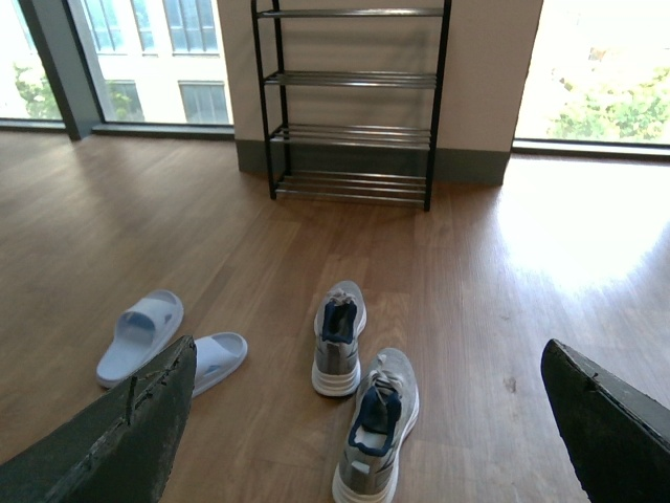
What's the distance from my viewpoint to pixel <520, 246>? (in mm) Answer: The depth is 1120 mm.
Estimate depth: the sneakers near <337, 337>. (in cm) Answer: 66.9 cm.
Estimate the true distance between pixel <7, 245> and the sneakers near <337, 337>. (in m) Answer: It comes to 1.038 m.
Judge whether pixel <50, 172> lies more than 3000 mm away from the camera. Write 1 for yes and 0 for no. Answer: 0
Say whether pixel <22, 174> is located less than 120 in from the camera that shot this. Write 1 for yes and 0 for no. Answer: 1
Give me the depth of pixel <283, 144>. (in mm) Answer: Around 1526 mm.
